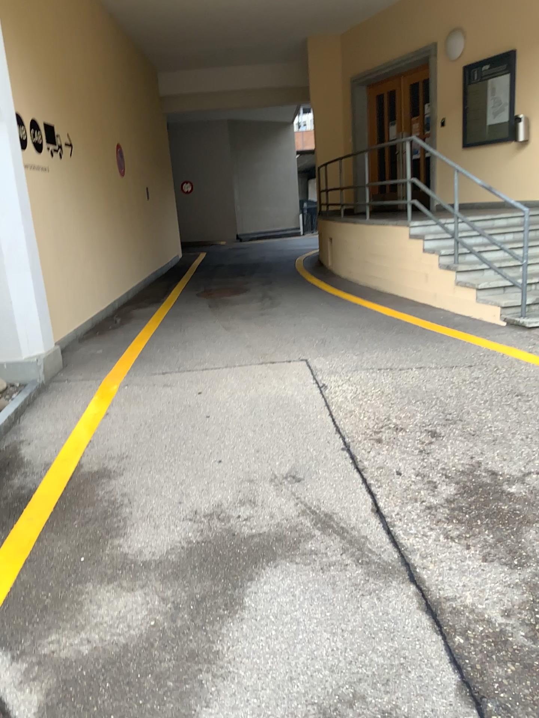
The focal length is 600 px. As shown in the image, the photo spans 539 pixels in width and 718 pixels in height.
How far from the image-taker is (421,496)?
2891mm

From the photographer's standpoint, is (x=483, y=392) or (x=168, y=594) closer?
(x=168, y=594)

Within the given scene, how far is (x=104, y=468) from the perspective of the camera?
348cm

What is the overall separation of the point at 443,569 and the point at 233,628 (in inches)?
33.6

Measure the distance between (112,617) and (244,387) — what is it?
2408 mm

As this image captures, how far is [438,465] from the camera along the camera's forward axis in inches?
125

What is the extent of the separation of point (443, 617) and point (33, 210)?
4.28 metres

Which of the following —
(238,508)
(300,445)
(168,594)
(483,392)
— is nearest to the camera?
(168,594)

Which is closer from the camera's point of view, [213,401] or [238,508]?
[238,508]

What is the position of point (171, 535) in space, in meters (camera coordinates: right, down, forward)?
(-0.45, 0.86, 2.77)

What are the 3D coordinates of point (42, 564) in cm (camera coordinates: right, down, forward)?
(-101, 95, 265)

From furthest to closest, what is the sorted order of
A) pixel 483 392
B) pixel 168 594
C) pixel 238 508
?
pixel 483 392, pixel 238 508, pixel 168 594

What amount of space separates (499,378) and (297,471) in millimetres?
1900

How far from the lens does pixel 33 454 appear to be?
12.1 ft

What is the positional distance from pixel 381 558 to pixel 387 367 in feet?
7.84

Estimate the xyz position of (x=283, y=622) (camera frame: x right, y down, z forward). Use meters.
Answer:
(0.06, 0.99, 2.17)

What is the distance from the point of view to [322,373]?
15.4 ft

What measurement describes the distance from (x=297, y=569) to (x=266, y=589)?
0.17 m

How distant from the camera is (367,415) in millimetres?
3865

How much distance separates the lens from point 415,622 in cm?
211

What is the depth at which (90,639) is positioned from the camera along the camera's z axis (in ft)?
7.17

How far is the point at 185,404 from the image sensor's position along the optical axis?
4320 millimetres
